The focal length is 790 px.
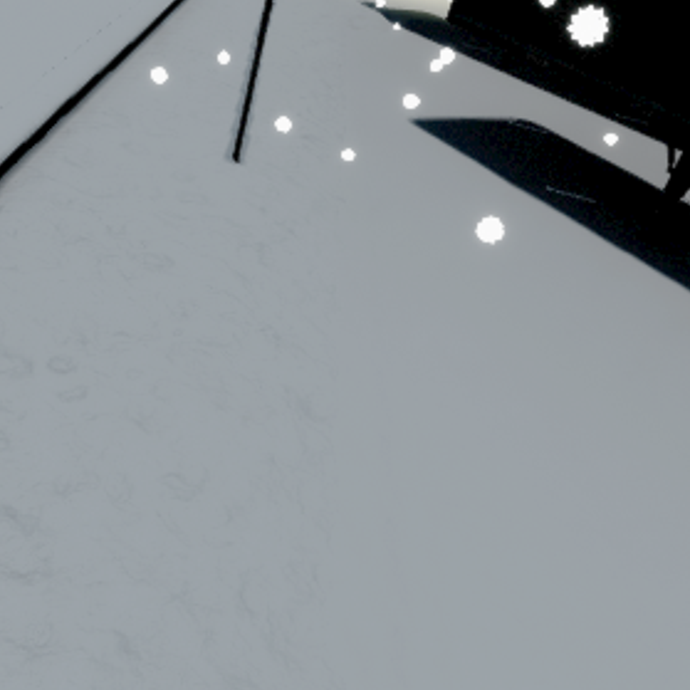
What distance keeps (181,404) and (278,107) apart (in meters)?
5.43

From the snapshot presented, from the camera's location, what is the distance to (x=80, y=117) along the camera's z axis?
275 inches

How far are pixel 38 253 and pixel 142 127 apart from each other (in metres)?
2.61

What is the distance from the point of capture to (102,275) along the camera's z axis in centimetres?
497

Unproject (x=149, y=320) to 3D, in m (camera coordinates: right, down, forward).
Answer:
(-1.16, -0.17, 4.73)

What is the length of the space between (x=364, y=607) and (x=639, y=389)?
10.5ft

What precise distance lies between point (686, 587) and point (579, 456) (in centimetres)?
97

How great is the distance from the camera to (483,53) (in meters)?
15.4

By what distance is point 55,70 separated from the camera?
7.28 metres

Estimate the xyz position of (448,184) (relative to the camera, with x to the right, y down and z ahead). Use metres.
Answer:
(1.13, -1.78, 8.47)

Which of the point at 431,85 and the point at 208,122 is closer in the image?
the point at 208,122

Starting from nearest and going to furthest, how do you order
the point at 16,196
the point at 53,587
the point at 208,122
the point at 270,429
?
the point at 53,587 → the point at 270,429 → the point at 16,196 → the point at 208,122

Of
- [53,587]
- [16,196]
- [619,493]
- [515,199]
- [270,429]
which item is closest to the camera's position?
[53,587]

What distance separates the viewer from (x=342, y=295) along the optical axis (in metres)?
5.83

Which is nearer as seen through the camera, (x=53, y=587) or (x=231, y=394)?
(x=53, y=587)

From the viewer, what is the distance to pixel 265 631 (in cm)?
327

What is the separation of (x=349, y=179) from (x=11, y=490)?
5121mm

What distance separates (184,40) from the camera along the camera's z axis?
32.6 feet

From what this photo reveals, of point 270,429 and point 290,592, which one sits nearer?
point 290,592

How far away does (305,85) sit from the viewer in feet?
31.9

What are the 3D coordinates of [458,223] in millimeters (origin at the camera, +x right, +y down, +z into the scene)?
(1109, -1207, 7614)

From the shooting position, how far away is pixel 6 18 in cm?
825

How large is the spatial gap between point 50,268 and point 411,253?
10.0 feet
